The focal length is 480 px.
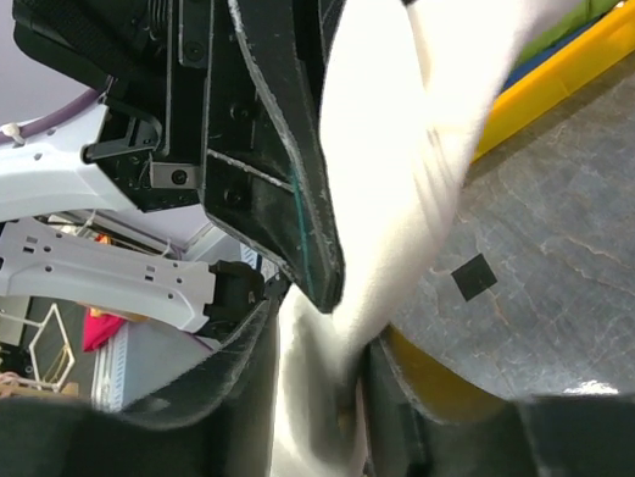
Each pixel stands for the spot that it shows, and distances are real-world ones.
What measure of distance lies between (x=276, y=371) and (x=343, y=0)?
11.5 centimetres

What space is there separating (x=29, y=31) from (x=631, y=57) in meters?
0.489

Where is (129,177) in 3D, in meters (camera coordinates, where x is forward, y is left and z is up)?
(0.289, 0.113, 0.037)

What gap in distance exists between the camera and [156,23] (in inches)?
8.52

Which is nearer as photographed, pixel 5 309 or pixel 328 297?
pixel 328 297

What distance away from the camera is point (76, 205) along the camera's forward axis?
32.0 centimetres

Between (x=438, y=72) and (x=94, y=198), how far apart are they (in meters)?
0.277

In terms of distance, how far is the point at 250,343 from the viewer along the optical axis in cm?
10.7

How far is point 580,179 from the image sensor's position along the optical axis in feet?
1.418

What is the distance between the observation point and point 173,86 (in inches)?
6.73

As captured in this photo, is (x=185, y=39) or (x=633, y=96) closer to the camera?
(x=185, y=39)

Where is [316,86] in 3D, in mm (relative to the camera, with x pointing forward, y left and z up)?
(143, 0, 46)

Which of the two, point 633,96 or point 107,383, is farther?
point 107,383

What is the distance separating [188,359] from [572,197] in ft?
1.940

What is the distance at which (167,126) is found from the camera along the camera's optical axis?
178 millimetres

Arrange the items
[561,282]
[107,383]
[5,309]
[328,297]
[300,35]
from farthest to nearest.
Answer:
[5,309]
[107,383]
[561,282]
[300,35]
[328,297]

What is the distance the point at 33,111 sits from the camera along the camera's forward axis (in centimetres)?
60.4

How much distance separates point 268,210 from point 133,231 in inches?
30.32

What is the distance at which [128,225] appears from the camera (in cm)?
85.5

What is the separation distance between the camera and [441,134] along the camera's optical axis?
8.9cm

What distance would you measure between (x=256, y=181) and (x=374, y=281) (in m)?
0.074

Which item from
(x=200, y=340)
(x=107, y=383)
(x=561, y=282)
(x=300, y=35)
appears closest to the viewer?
(x=300, y=35)

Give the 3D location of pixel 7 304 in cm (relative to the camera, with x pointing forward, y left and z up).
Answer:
(396.0, 257.5, -54.9)
